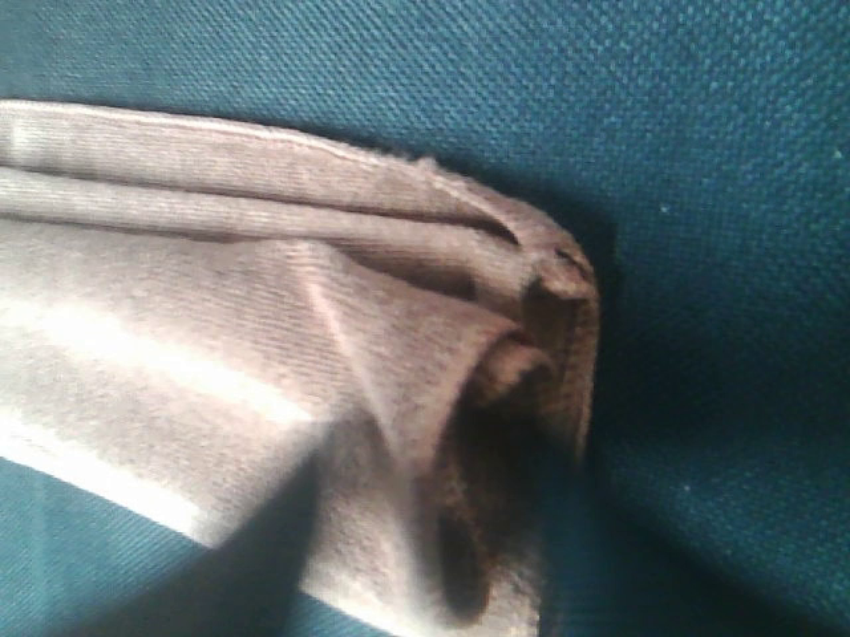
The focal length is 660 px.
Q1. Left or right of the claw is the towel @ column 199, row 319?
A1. left

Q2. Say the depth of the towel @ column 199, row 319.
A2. 129 mm

